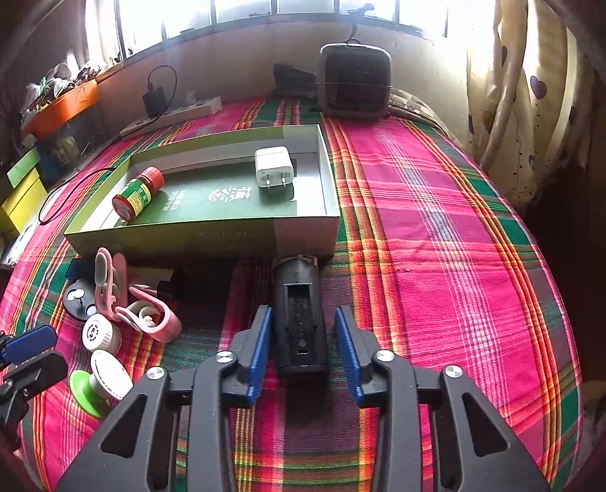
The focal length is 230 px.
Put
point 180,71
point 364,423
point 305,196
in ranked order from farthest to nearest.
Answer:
point 180,71 > point 305,196 > point 364,423

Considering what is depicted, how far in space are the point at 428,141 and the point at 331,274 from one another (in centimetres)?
29.3

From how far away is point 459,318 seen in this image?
4.74 inches

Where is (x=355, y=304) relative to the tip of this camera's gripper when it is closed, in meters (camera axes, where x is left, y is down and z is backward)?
(-0.031, -0.007, -0.003)

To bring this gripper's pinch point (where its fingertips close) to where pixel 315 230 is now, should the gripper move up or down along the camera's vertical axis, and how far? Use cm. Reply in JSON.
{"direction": "up", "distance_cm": 5.1}

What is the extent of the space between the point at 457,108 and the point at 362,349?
2.143 ft

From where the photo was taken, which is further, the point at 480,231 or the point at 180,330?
the point at 480,231

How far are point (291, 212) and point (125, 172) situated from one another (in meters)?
0.225

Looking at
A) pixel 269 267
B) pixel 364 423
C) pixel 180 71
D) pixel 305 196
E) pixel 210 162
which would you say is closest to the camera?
pixel 364 423

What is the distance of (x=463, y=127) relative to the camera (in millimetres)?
415

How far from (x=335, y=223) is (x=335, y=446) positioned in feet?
0.397

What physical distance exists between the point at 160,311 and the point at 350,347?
0.109 m

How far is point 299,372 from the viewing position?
9.7cm

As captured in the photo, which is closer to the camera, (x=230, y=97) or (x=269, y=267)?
(x=269, y=267)

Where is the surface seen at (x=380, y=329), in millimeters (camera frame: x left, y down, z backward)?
(-45, 42, -122)

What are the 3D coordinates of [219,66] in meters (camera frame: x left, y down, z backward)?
(0.191, -0.438, -0.385)

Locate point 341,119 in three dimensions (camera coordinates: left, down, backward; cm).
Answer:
(-6.4, -21.7, -32.8)

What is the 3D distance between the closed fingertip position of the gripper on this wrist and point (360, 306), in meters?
0.034

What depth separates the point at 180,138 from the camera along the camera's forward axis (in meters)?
0.308

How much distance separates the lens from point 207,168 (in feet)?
0.764

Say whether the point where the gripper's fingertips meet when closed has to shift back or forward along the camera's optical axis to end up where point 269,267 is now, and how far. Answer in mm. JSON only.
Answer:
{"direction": "forward", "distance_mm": 22}

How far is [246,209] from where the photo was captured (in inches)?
7.29

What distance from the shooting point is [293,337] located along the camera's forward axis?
10.4 cm

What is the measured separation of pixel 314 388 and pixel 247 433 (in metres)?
0.042

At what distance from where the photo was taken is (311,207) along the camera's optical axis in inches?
7.28

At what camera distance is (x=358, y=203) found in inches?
7.33

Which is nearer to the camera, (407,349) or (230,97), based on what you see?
(407,349)
